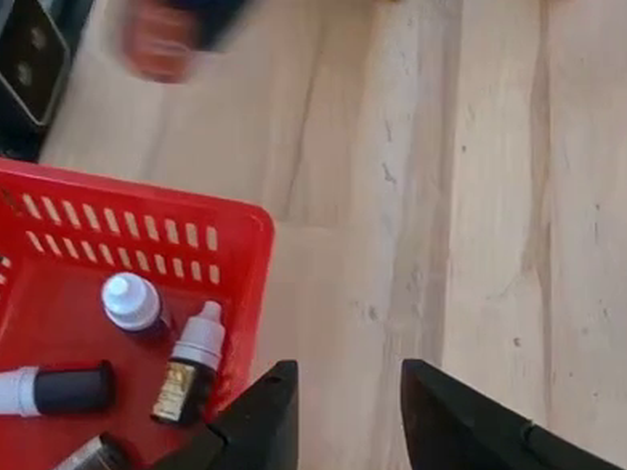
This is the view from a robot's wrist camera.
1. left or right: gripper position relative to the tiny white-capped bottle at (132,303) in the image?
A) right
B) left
A) right
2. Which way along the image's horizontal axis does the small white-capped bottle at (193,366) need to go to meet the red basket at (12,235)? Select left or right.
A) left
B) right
A) left
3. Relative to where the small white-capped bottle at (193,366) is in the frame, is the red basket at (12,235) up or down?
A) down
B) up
B) up
